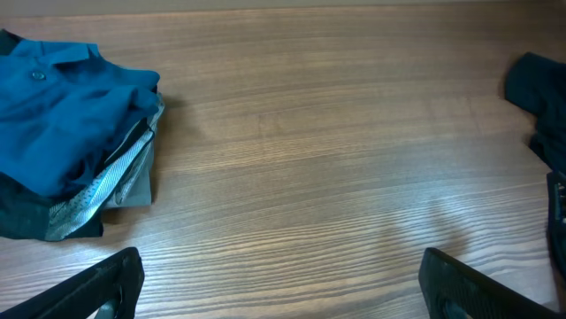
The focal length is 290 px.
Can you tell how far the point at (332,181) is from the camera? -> about 53.0 centimetres
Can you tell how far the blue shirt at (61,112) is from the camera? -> about 36.5 centimetres
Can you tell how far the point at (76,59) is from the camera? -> about 39.0 centimetres
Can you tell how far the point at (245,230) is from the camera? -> about 47.8 centimetres
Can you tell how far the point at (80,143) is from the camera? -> about 34.6 centimetres
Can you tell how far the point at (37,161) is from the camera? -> about 32.1 centimetres
